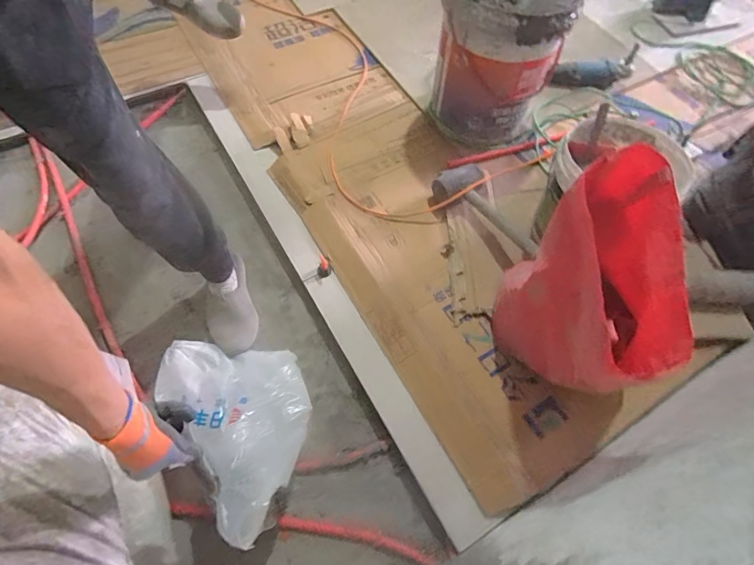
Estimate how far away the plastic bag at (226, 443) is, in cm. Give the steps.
Opposite edges: (174, 340), (265, 531)
Real size ≈ 39.3 cm
Apparent size = √((265 - 174)² + (531 - 340)²) = 212 px
Focal length ≈ 410 px
Distance = focal length × real size / apparent size = 410 × 39.3 / 212 = 76.0 cm
